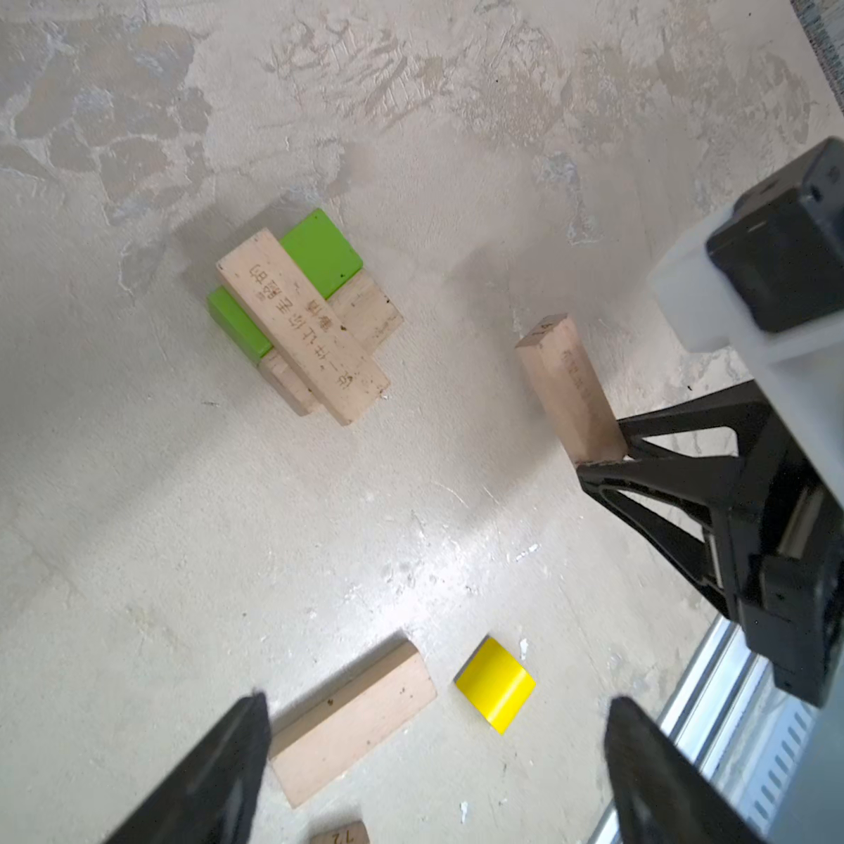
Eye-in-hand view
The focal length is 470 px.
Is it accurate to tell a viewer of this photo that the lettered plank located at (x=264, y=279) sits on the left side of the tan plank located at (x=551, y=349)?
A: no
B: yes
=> B: yes
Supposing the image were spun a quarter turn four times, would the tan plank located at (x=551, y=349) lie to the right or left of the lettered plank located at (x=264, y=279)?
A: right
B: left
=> A: right
